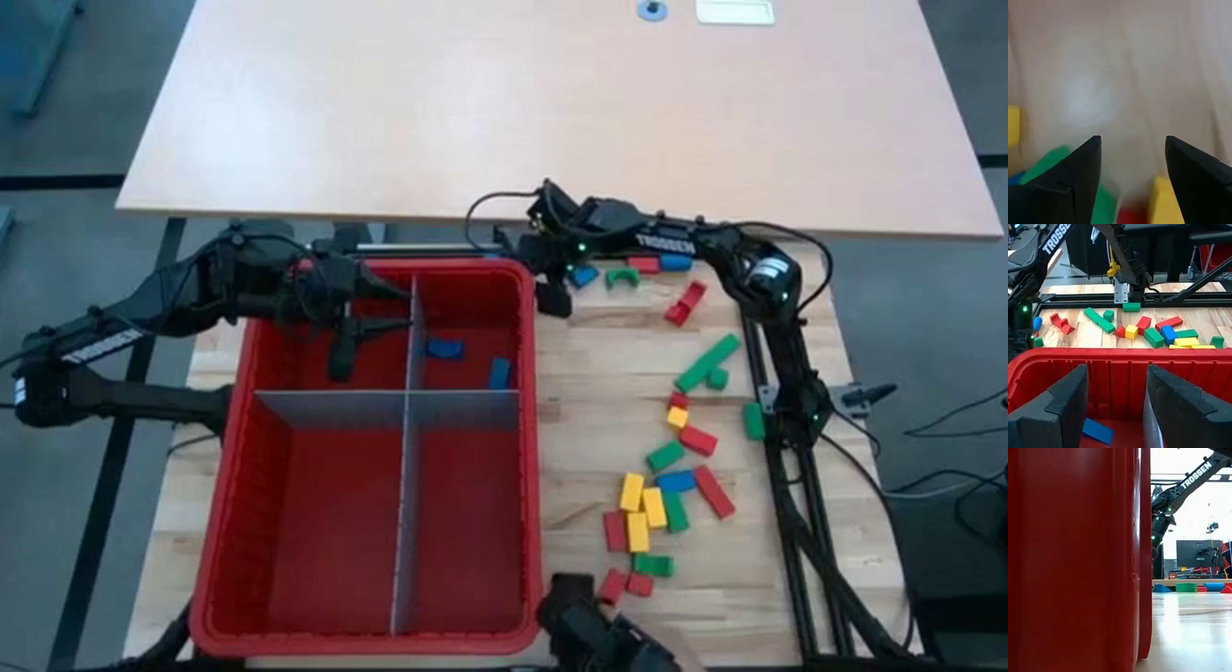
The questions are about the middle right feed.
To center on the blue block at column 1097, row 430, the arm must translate left.
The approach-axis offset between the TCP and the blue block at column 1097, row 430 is 22 cm.
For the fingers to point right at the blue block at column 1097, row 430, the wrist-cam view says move down.
